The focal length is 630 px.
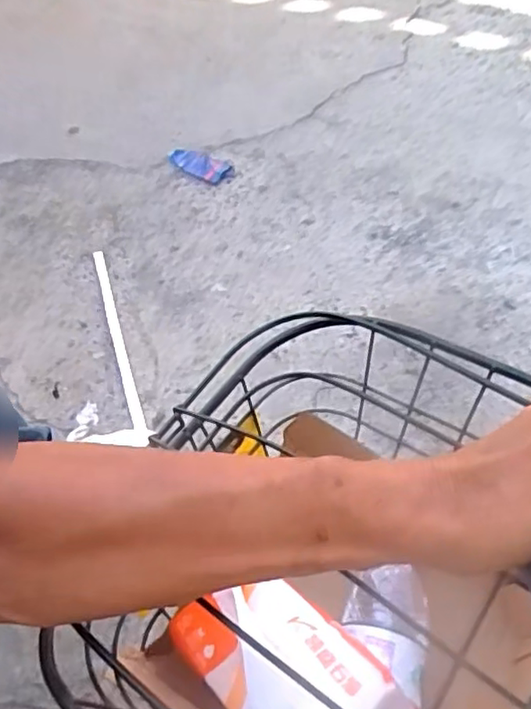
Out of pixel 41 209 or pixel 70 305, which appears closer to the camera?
pixel 70 305

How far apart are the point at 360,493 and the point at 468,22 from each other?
8.249 feet

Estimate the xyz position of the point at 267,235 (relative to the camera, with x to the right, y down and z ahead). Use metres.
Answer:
(0.003, -0.307, 1.610)

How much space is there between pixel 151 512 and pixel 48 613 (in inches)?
2.94

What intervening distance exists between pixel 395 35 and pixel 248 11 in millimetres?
698

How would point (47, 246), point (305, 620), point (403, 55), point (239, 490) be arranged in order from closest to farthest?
point (239, 490), point (305, 620), point (47, 246), point (403, 55)

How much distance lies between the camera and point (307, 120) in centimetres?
198.9

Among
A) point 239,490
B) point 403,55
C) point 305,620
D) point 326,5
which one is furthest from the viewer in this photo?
point 326,5

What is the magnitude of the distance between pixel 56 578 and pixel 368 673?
8.56 inches

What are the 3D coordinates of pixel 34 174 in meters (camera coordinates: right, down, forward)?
(-0.677, -0.529, 1.793)

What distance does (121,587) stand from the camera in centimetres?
29.6

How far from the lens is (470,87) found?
2.073 m

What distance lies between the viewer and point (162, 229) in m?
1.655

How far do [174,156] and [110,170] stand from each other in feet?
0.632

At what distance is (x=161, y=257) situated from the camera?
61.56 inches

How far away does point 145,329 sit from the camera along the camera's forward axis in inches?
56.08

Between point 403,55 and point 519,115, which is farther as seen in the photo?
point 403,55

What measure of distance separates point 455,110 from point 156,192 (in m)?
1.002

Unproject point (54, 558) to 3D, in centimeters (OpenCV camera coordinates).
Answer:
(-10.1, 9.7, 29.8)

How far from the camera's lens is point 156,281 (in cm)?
152.1

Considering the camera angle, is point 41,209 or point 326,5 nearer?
point 41,209

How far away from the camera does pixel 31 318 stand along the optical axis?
146.9cm

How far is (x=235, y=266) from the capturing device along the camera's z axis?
5.026 ft
